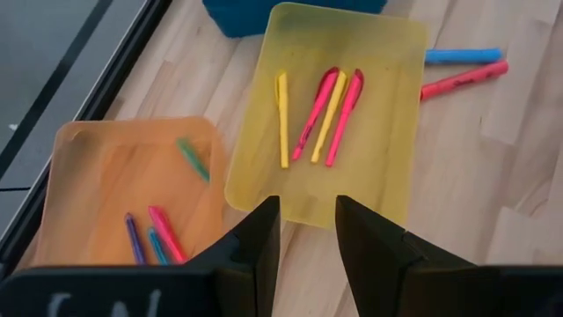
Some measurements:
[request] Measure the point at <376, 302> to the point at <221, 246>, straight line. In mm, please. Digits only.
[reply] 41
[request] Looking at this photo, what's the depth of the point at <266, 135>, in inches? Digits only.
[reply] 14.9
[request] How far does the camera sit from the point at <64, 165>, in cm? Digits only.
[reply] 33.2
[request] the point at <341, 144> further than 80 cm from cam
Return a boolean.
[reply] False
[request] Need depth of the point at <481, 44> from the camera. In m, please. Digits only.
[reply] 0.389
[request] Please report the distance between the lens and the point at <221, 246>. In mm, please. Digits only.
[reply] 67
